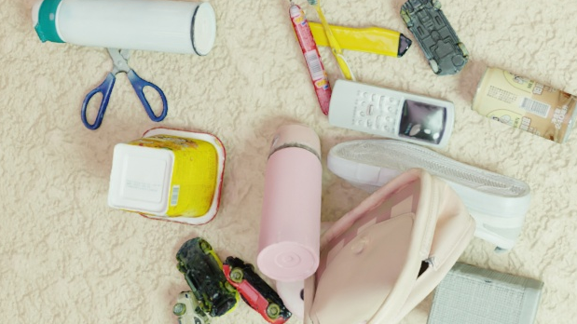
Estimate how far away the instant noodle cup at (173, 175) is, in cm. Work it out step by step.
Edge pixels: (109, 175), (223, 175)
Real size across the line of sight ≈ 13.5 cm
Size in pixels = 223 - 109 = 114 px
Focal length ≈ 860 px
Distance = focal length * real size / size in pixels = 860 * 13.5 / 114 = 101.8 cm
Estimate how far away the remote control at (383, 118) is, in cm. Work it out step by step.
Edge pixels: (329, 102), (453, 127)
Real size across the line of sight ≈ 15.0 cm
Size in pixels = sqrt((453 - 329)^2 + (127 - 102)^2) = 126 px
Distance = focal length * real size / size in pixels = 860 * 15.0 / 126 = 102.4 cm
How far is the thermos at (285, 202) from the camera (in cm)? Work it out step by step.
Edge pixels: (300, 124), (285, 282)
Real size across the line of sight ≈ 18.0 cm
Size in pixels = sqrt((300 - 285)^2 + (282 - 124)^2) = 159 px
Distance = focal length * real size / size in pixels = 860 * 18.0 / 159 = 97.4 cm
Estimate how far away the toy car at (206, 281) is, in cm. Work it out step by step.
Edge pixels: (185, 241), (228, 312)
Real size across the line of sight ≈ 10.3 cm
Size in pixels = sqrt((228 - 185)^2 + (312 - 241)^2) = 83 px
Distance = focal length * real size / size in pixels = 860 * 10.3 / 83 = 106.7 cm
